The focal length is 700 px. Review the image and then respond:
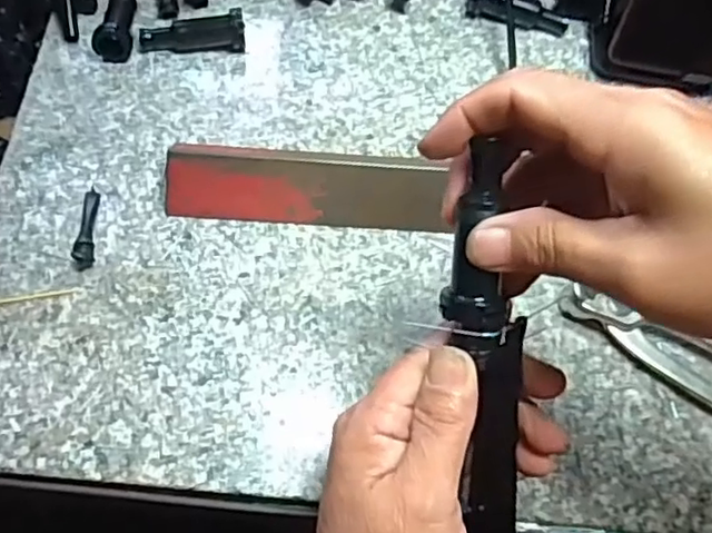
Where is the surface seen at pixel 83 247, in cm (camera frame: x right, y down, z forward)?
(-14.4, -1.0, 35.6)

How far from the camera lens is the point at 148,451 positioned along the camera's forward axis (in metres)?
0.321

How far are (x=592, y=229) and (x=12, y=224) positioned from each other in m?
0.297

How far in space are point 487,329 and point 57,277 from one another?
227 mm

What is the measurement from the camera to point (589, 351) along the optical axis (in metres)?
0.382

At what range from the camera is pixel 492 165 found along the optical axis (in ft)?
0.825

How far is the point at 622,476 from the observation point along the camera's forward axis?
13.91 inches

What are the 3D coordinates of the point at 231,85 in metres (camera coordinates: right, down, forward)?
(-0.079, -0.115, 0.436)

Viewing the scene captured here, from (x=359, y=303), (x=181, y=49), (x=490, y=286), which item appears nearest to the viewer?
(x=490, y=286)

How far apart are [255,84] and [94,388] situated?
0.216 metres

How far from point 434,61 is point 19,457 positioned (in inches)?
13.57

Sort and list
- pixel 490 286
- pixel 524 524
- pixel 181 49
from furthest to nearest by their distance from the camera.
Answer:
1. pixel 181 49
2. pixel 524 524
3. pixel 490 286

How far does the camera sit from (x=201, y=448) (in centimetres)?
32.6

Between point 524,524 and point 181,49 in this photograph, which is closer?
point 524,524

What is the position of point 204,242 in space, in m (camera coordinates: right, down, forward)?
(-0.084, -0.013, 0.379)

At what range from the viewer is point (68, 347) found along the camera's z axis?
0.339 meters

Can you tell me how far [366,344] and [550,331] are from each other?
0.321 ft

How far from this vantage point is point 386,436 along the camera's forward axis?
256 mm

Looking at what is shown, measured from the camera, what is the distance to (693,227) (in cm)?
20.1

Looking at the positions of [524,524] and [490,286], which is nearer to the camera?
[490,286]

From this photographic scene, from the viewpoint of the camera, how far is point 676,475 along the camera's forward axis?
35.9cm

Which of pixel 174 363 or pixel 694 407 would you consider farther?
pixel 694 407

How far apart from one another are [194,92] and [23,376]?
7.92 inches
